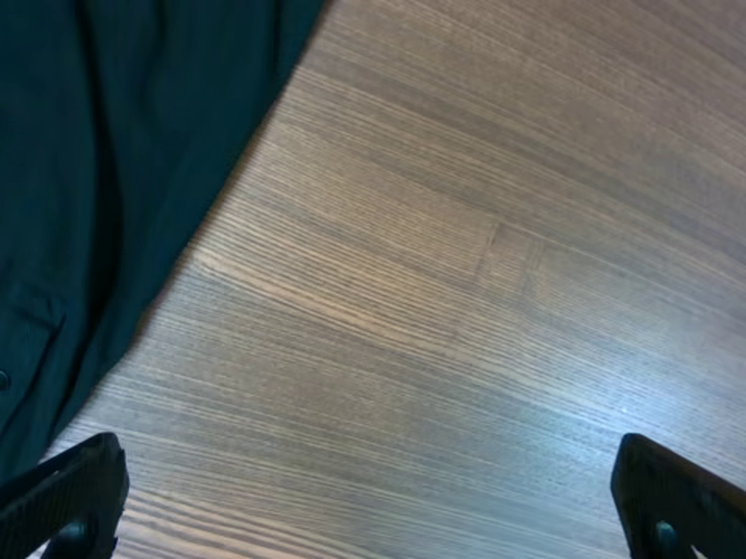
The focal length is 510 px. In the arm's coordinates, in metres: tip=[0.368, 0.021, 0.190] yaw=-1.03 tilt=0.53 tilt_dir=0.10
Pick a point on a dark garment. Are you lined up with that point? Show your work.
Dark garment: at (70, 111)
Where the gripper would land: (287, 345)
Gap right in the image ≈ -0.111 m
Gap up in the image ≈ 0.122 m
Image right, in the arm's axes = (cos(yaw), sin(yaw)) = (cos(-1.03), sin(-1.03)) = (0.515, -0.857)
Image up, in the arm's axes = (-sin(yaw), cos(yaw)) = (0.857, 0.515)
Move = gap right × image right + gap up × image up = -0.111 × (0.515, -0.857) + 0.122 × (0.857, 0.515) = (0.047, 0.158) m
Goal = tip + move = (0.368, 0.021) + (0.047, 0.158) = (0.415, 0.179) m
Length of the move = √(0.047² + 0.158²) = 0.165 m
Lined up (within 0.02 m)? 0.165 ≥ 0.02, so no
